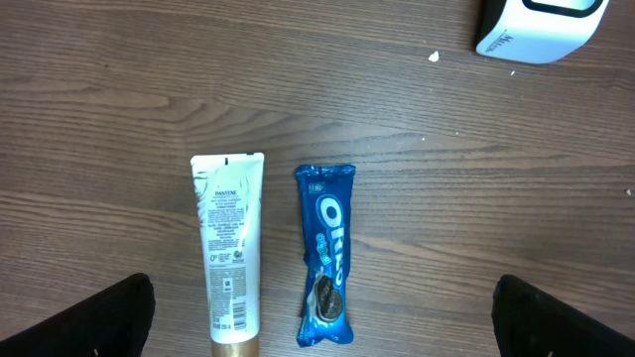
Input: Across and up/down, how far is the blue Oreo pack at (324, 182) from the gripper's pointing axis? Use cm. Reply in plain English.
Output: The alignment correction needed for the blue Oreo pack at (324, 182) in the gripper's own frame is 0.5 cm right and 7.5 cm down.
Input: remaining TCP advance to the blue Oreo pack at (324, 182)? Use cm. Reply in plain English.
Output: The axial distance from the jaws to the blue Oreo pack at (324, 182) is 22.3 cm.
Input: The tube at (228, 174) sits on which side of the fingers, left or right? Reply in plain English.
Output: From the hand's current position, the tube at (228, 174) is to the left.
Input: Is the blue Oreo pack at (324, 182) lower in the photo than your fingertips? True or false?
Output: False.
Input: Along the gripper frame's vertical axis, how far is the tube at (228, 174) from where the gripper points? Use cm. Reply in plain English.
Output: For the arm to point straight at the tube at (228, 174), its up/down shift in the tool frame is 7.1 cm down.
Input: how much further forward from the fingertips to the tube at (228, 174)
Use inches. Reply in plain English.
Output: The forward distance from the fingertips along the gripper's axis to the tube at (228, 174) is 9.3 in.
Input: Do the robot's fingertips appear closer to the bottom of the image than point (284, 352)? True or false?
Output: False.
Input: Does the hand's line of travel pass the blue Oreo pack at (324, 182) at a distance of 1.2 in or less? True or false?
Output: false
